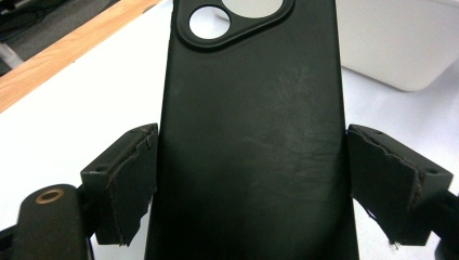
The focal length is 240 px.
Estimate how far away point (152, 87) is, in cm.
26.5
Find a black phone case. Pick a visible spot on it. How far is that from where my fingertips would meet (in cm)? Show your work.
Where the fingertips would meet: at (249, 146), depth ≈ 11.4 cm
Black phone case: at (252, 202), depth ≈ 8.5 cm
Ahead = object depth - fingertip depth = 8.5 - 11.4 = -2.9 cm
Right of the fingertips ≈ -0.1 cm
Down from the fingertips ≈ 1.8 cm
Distance = √(ahead² + right² + down²) = √((-2.9)² + (-0.1)² + 1.8²) = 3.4 cm
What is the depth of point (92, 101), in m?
0.261
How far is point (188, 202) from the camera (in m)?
0.086
